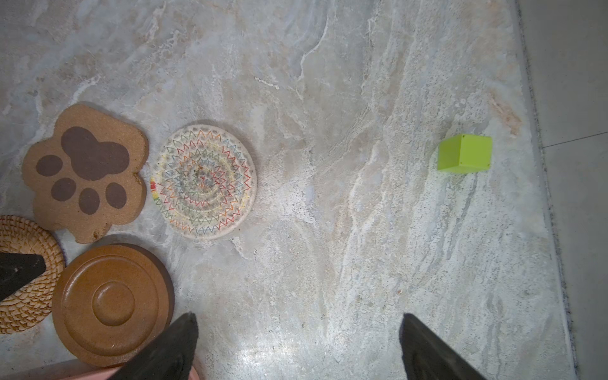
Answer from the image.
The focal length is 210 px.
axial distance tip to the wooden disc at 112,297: 8.8cm
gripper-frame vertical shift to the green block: up by 3.7cm
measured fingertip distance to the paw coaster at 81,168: 26.1cm
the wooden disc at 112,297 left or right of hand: left
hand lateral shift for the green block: right by 16.1cm
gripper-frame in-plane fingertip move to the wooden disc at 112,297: left by 18.5cm, down by 8.9cm
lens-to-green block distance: 20.3cm
